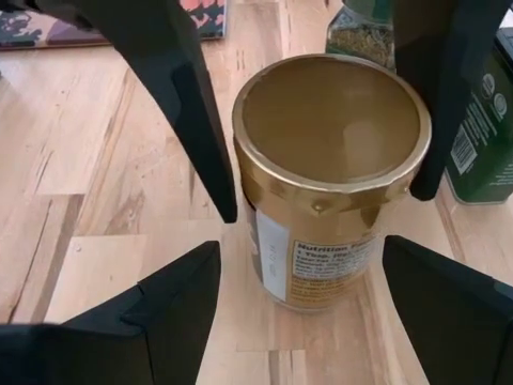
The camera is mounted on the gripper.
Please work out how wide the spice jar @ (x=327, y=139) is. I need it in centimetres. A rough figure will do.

Approximately 5 cm.

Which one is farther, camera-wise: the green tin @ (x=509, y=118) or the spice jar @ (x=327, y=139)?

The green tin.

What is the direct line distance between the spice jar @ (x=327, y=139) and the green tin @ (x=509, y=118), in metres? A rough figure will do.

Approximately 0.12 m.

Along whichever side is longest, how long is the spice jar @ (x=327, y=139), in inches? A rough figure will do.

Approximately 3 in.

